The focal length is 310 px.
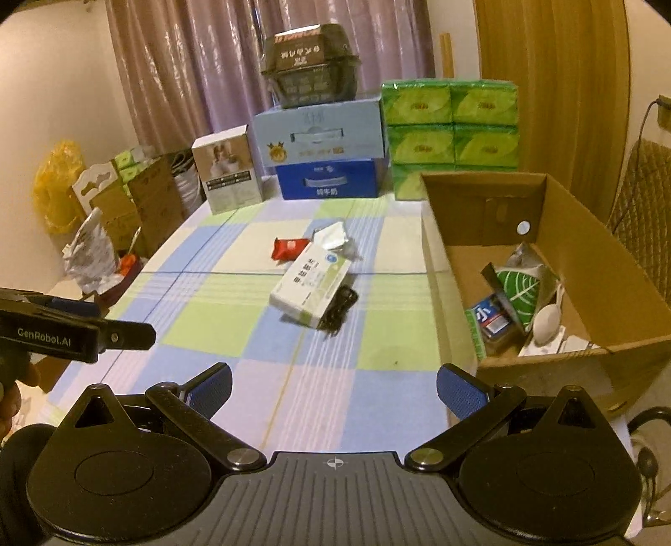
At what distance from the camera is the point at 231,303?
46.0 centimetres

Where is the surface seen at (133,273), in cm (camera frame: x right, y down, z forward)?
(-78.0, -6.4, 103.9)

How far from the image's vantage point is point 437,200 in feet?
1.427

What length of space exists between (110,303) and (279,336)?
95.7cm

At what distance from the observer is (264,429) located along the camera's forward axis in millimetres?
293

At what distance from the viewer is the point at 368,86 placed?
4.287ft

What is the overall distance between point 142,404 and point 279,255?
448 mm

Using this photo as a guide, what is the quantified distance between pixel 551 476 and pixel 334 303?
37.1 centimetres

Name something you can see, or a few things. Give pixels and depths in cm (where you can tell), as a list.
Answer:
- cardboard box [587,268]: 30.2 cm
- black cable [341,308]
- medicine box [313,285]: 41.0 cm

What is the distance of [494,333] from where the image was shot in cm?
30.2

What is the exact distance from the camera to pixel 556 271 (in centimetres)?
39.2

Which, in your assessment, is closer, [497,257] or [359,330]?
[359,330]

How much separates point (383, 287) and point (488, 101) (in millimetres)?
401

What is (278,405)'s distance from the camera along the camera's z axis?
314mm

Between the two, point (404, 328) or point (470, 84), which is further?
point (470, 84)

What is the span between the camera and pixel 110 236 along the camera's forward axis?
111.9 cm

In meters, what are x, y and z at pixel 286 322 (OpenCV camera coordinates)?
(-0.064, 0.043, 0.413)

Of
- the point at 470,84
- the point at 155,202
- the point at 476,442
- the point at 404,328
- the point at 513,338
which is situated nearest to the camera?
the point at 476,442
